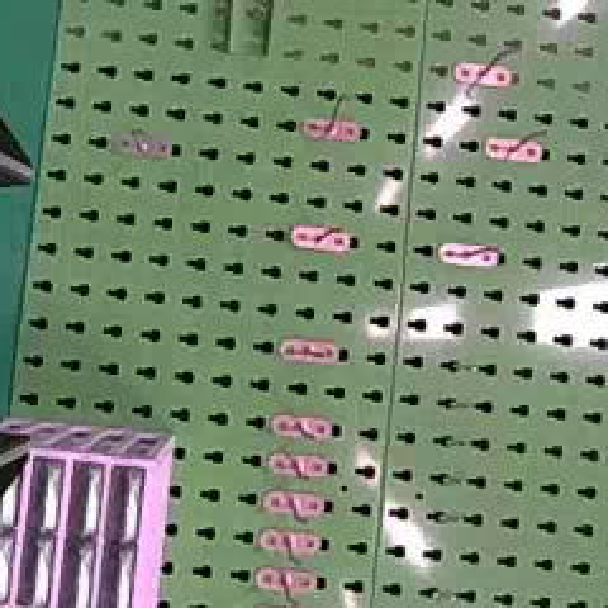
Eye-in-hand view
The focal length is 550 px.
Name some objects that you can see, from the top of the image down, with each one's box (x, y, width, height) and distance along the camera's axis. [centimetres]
- pink pegboard hook: [453, 63, 64, 26], 74.2 cm
- pink pegboard hook: [304, 96, 58, 46], 73.5 cm
- pink pegboard hook: [111, 129, 64, 31], 73.1 cm
- pink pegboard hook: [484, 132, 61, 33], 73.9 cm
- pink pegboard hook: [291, 225, 61, 28], 73.0 cm
- pink pegboard hook: [438, 243, 64, 26], 73.0 cm
- pink pegboard hook: [279, 337, 60, 28], 72.6 cm
- pink pegboard hook: [271, 415, 63, 26], 71.7 cm
- pink pegboard hook: [269, 453, 63, 26], 71.5 cm
- pink pegboard hook: [263, 489, 66, 30], 71.3 cm
- pink pegboard hook: [258, 529, 66, 28], 71.1 cm
- pink pegboard hook: [256, 567, 61, 28], 71.0 cm

